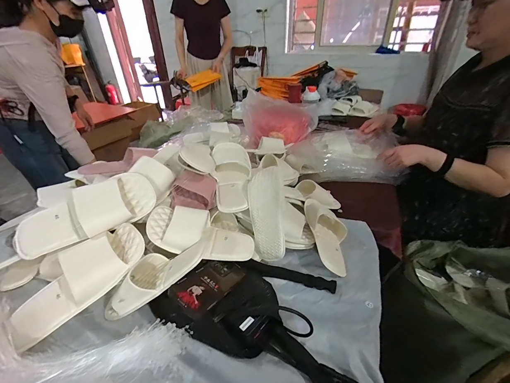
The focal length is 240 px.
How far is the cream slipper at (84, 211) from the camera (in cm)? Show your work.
Edge pixels: (13, 240), (152, 187)
Physical size across the view ≈ 30.4 cm
Size in the image = sqrt((152 - 13)^2 + (240 - 187)^2) = 149 px
Depth = focal length * physical size / size in the image = 240 * 30.4 / 149 = 49.0 cm
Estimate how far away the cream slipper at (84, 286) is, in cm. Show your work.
Edge pixels: (10, 326), (140, 233)
Physical size across the view ≈ 28.9 cm
Size in the image = sqrt((140 - 10)^2 + (326 - 233)^2) = 160 px
Depth = focal length * physical size / size in the image = 240 * 28.9 / 160 = 43.4 cm
